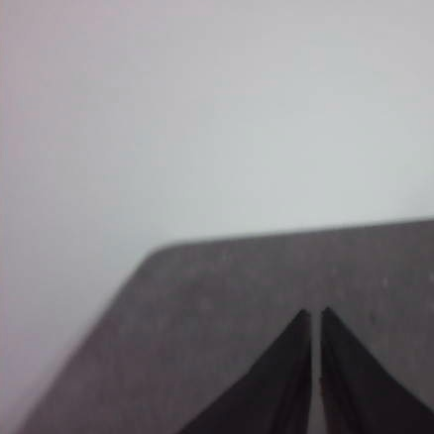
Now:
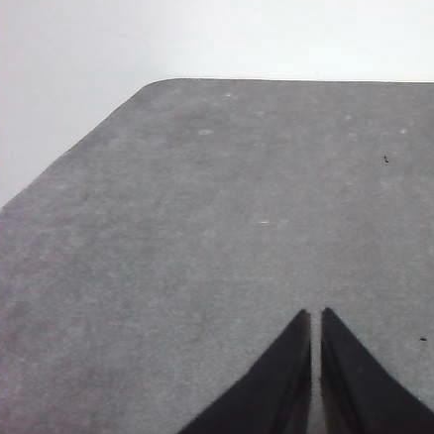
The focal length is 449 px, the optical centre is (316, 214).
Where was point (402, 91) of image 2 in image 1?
[380, 235]
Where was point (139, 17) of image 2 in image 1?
[139, 199]
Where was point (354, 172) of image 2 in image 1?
hidden
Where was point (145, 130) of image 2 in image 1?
[150, 311]
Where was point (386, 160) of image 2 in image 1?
[372, 320]
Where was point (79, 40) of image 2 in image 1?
[85, 223]
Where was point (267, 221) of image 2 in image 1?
hidden
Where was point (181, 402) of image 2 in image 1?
out of view
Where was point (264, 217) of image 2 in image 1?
hidden
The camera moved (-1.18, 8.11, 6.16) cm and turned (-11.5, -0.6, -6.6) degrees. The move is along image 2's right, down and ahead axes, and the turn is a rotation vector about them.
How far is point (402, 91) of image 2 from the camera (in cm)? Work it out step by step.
In image 1: (380, 235)
Lens distortion: small
Without the rotation = (380, 235) rotated by (11.5, 0.6, 6.6) degrees = (388, 152)
Shift in y = 152 − 91 = 61 px
Pixels from centre = 152 − 214 = -62 px
Depth = (focal length × move down − pixels from centre × move ahead) ÷ shift = (449 × 8.11 − (-62) × 6.16) ÷ 61 = (3641.39 − (-381.92)) ÷ 61 = 4023.31 ÷ 61 = 66.0 cm
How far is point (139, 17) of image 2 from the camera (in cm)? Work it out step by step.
In image 1: (139, 199)
Lens distortion: small
Without the rotation = (139, 199) rotated by (11.5, 0.6, 6.6) degrees = (147, 86)
Shift in y = 86 − 17 = 69 px
Pixels from centre = 86 − 214 = -128 px
Depth = (focal length × move down − pixels from centre × move ahead) ÷ shift = (449 × 8.11 − (-128) × 6.16) ÷ 69 = (3641.39 − (-788.48)) ÷ 69 = 4429.87 ÷ 69 = 64.2 cm
